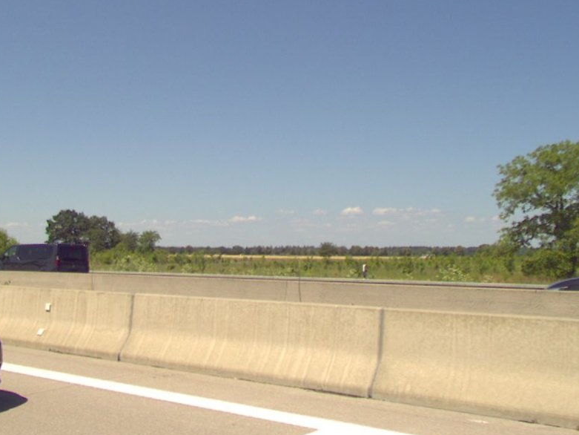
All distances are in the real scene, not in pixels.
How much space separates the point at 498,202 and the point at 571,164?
672 centimetres

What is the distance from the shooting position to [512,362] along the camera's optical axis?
21.3 feet

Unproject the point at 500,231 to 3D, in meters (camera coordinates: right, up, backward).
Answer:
(17.01, -1.18, -63.13)

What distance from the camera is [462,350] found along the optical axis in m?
6.77

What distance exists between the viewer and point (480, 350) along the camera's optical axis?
262 inches

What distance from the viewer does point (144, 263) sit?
133ft

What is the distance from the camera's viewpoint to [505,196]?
57973mm

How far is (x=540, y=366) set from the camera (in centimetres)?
635

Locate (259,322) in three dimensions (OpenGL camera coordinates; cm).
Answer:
(-34, -112, -804)

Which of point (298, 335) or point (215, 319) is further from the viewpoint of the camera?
point (215, 319)

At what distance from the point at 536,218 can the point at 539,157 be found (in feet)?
16.6

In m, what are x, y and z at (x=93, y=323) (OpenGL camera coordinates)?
(-2.61, -1.36, -9.52)

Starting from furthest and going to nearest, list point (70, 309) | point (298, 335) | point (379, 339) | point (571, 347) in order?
point (70, 309), point (298, 335), point (379, 339), point (571, 347)

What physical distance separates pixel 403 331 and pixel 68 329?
4.85 meters

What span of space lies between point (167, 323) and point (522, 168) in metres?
53.6

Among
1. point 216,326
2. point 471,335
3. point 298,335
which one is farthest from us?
point 216,326

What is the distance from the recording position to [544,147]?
59.3 meters

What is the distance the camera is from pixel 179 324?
868 cm

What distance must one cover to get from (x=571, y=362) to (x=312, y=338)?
245cm

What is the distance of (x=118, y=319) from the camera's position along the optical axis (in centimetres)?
925

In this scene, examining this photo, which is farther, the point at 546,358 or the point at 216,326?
the point at 216,326

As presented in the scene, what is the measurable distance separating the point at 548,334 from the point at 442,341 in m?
0.91

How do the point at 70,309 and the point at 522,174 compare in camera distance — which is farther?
the point at 522,174
